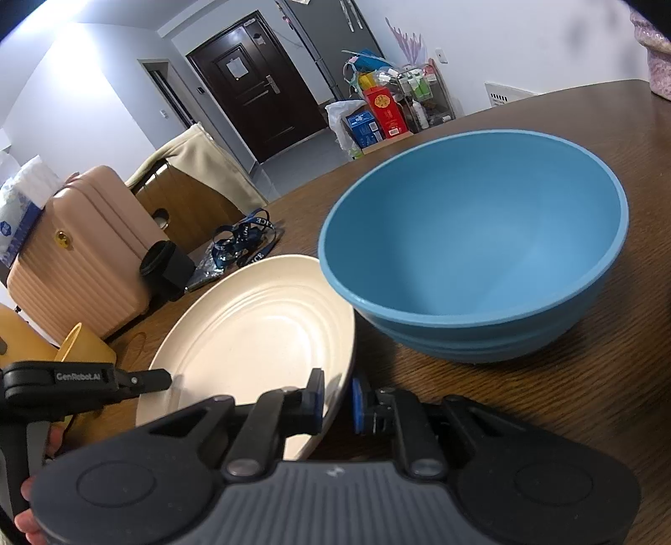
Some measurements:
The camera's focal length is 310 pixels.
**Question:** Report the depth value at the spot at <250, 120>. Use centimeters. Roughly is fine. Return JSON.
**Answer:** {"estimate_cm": 390}

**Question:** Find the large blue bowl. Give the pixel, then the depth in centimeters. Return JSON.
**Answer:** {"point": [474, 247], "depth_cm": 18}

